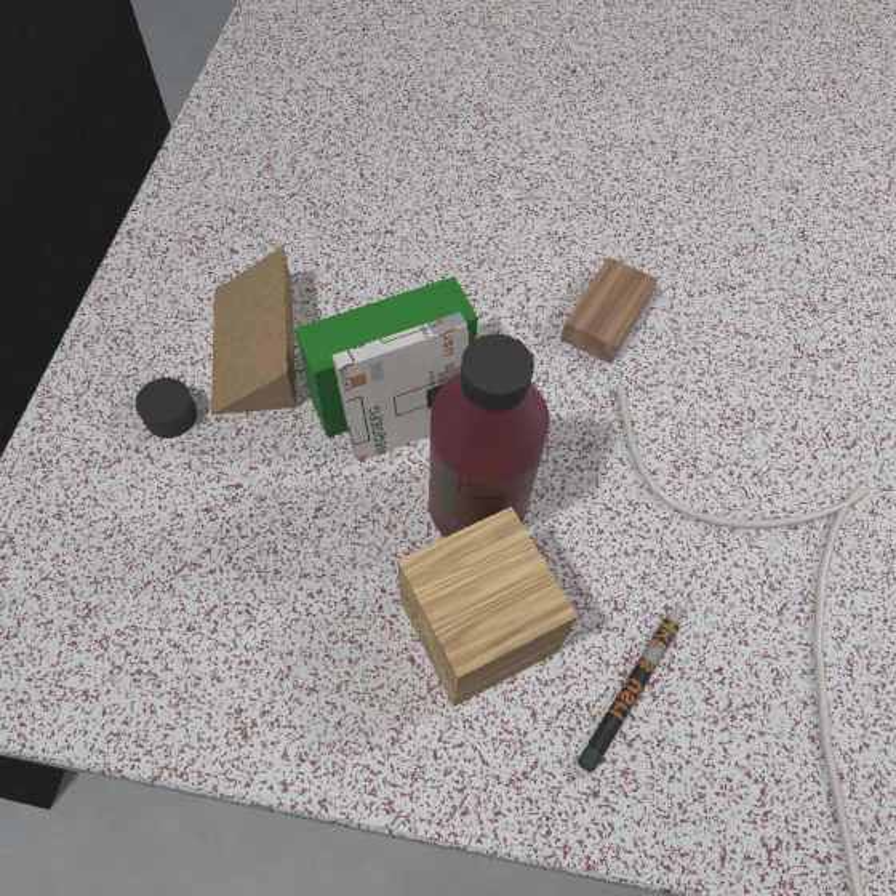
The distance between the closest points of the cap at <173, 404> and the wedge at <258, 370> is 0.008 m.
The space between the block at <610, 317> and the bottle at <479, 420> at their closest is 0.098 m.
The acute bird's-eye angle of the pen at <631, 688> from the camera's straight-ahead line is 33°.
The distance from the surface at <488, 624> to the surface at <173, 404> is 0.224 m.
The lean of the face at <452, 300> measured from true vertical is 90°.
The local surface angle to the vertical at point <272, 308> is 53°.
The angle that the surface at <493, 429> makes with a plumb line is 28°.
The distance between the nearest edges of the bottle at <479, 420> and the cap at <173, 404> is 0.143 m.
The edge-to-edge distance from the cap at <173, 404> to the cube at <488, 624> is 0.161 m.
